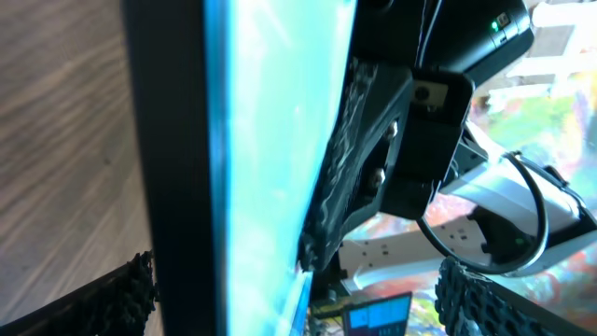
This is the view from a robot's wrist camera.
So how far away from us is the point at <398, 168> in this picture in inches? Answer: Along the camera's viewing axis, the point at <398, 168> is 5.7 inches out.
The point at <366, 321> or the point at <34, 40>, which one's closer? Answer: Looking at the point at <34, 40> and the point at <366, 321>, what sits nearer the lens is the point at <34, 40>.
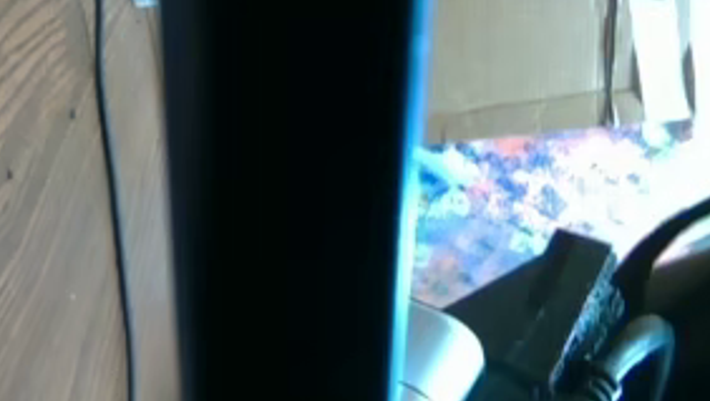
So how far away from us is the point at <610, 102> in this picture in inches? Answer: Along the camera's viewing axis, the point at <610, 102> is 41.3 inches out.
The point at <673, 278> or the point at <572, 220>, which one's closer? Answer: Looking at the point at <572, 220> and the point at <673, 278>, what sits nearer the lens is the point at <673, 278>.
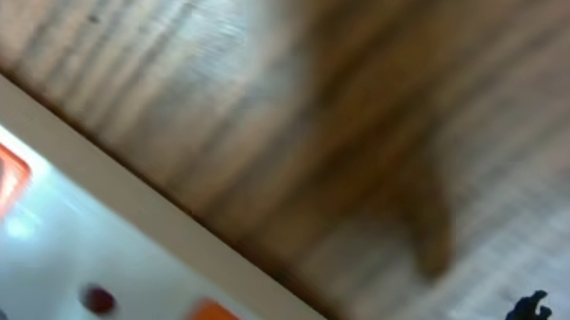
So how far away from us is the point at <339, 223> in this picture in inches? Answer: Along the camera's viewing axis, the point at <339, 223> is 4.5 inches out.
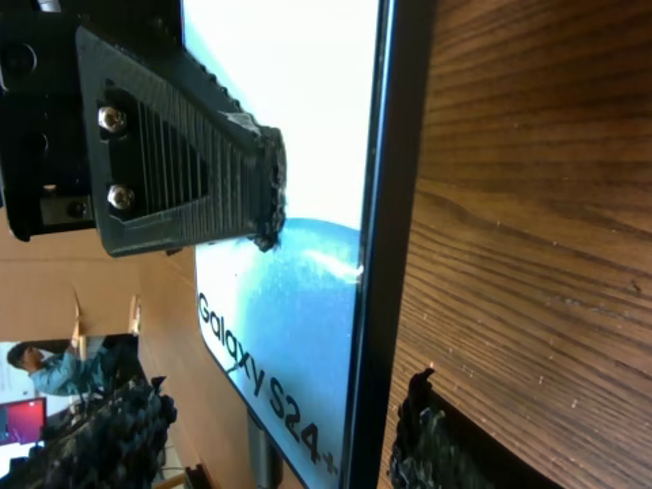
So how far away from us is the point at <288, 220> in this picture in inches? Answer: Along the camera's viewing axis, the point at <288, 220> is 3.0 inches out.
